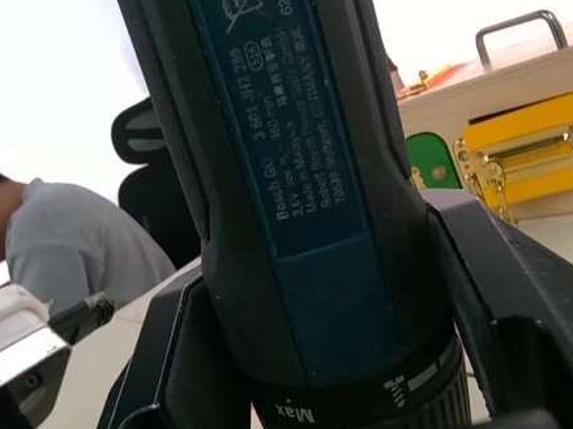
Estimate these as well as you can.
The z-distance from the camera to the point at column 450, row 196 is 8.2 cm.
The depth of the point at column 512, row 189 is 41.6 cm.
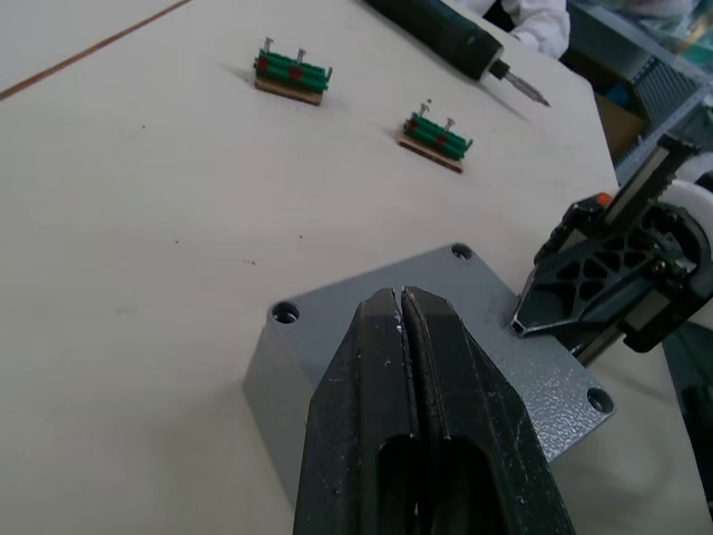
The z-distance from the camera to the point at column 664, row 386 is 26.2 cm.
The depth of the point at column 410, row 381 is 6.6 cm.
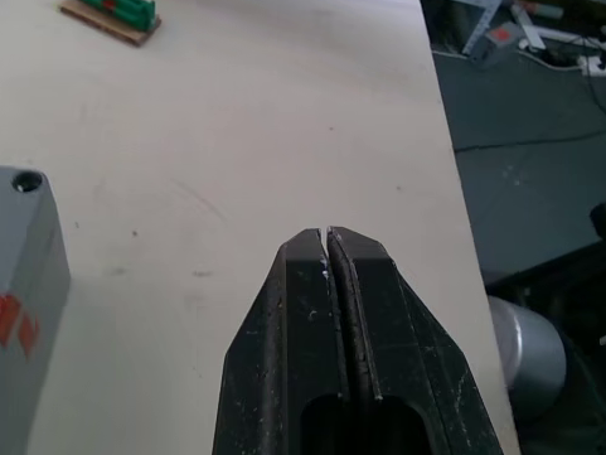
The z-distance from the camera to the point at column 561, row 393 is 33.2 cm.
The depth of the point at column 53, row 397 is 15.0 cm.
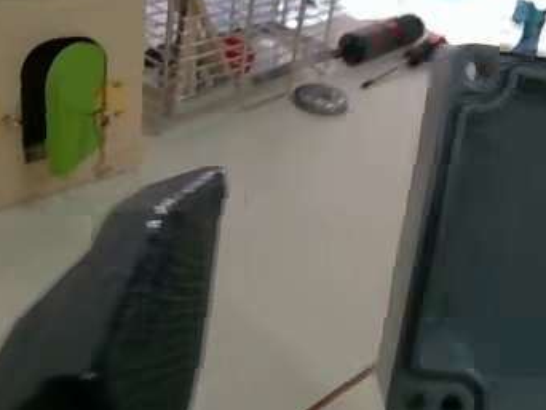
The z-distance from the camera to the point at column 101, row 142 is 39.7 cm.
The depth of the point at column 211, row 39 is 47.1 cm.
